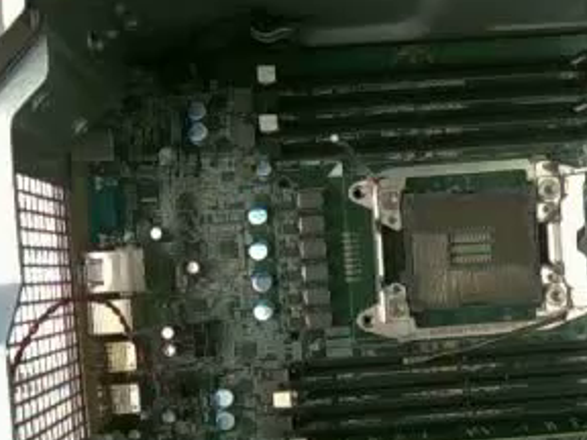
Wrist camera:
depth of the point at (x=202, y=386):
0.349 m.
open CPU socket position in the image:
(x=469, y=245)
the point at (x=345, y=371) distance to camera:
0.346 m.
